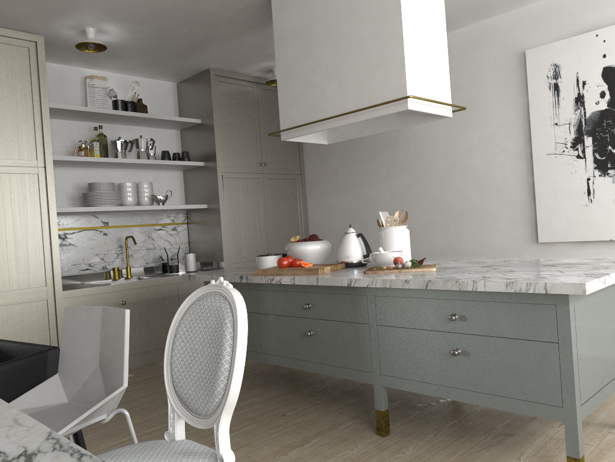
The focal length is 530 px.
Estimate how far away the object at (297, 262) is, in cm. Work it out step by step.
Edges: (277, 265), (312, 264)
Actual span ≈ 18.9 cm
Span in pixels = √((312 − 277)² + (265 − 264)²) = 35 px
Distance = focal length × actual span / span in pixels = 530 × 18.9 / 35 = 286.2 cm
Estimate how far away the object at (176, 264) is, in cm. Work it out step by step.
Edges: (160, 257), (196, 257)
Actual span ≈ 30.6 cm
Span in pixels = 196 − 160 = 36 px
Distance = focal length × actual span / span in pixels = 530 × 30.6 / 36 = 450.5 cm
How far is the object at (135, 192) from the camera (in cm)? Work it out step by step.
Edges: (120, 190), (152, 190)
Actual span ≈ 27.7 cm
Span in pixels = 152 − 120 = 32 px
Distance = focal length × actual span / span in pixels = 530 × 27.7 / 32 = 458.8 cm
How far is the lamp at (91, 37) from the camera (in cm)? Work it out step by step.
Edges: (75, 46), (106, 46)
Actual span ≈ 20.7 cm
Span in pixels = 106 − 75 = 31 px
Distance = focal length × actual span / span in pixels = 530 × 20.7 / 31 = 353.9 cm
